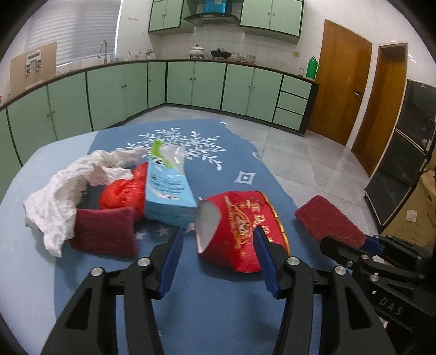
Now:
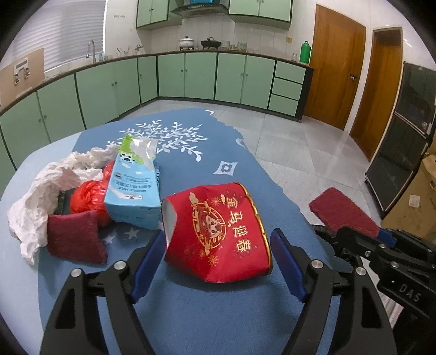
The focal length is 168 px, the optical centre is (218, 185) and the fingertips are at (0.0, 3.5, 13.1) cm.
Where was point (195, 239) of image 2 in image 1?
[231, 234]
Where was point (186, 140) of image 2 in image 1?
[206, 150]
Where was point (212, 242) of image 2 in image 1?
[241, 239]
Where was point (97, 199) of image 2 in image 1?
[131, 197]
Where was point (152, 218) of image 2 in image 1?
[186, 217]
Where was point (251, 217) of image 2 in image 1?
[271, 219]
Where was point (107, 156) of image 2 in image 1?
[132, 158]
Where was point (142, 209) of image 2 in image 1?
[180, 208]
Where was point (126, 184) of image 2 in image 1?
[161, 185]
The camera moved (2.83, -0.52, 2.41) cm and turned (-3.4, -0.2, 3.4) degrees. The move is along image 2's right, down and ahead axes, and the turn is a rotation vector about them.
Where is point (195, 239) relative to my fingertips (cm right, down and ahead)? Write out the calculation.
In image 1: (231, 234)
Lens distortion: small
Without the rotation = (231, 234) rotated by (3.4, 0.2, -3.4) degrees = (234, 223)
Disparity in x = 234 - 195 = 39 px
Pixels from centre = 234 - 218 = 16 px
Depth = (focal length * move right - pixels from centre * move ahead) / disparity = (168 * 2.83 - 16 * 2.41) / 39 = (475.44 - 38.56) / 39 = 436.88 / 39 = 11.2 cm
Right of the camera = (x - centre x) * depth / focal length = (195 - 218) * 11.2 / 168 = -1.5 cm
Down from the camera = (y - centre y) * depth / focal length = (239 - 185) * 11.2 / 168 = 3.6 cm
Offset = (right, down, depth) - fingertips = (-1.5, 3.6, 11.2) - (0.0, 3.5, 13.1) = (-1.5, 0.1, -1.9) cm
Between the fingers? yes
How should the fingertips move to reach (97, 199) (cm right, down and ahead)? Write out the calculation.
In image 1: (131, 197)
Lens distortion: too large to triangulate
Depth: about 12.3 cm
Right of the camera: about -11.0 cm
Down from the camera: about 1.2 cm
Offset = (right, down, depth) - fingertips = (-11.0, 1.2, 12.3) - (0.0, 3.5, 13.1) = (-11.0, -2.3, -0.8) cm
Between the fingers? no
